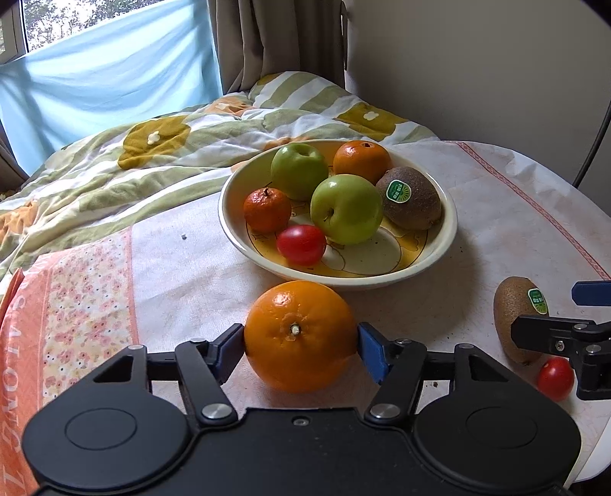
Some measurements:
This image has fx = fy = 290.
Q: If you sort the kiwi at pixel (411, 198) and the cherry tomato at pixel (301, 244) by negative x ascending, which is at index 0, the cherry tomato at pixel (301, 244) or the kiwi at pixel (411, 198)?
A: The kiwi.
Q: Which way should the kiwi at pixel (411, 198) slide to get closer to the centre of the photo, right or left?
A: Left.
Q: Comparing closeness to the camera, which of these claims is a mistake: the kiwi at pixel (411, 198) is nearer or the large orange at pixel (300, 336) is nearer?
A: The kiwi is nearer.
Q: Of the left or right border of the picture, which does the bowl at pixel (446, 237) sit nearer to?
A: Right.
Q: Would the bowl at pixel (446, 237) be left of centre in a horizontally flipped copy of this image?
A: Yes.
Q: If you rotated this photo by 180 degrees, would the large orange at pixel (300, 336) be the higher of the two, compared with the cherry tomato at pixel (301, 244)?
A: Yes.
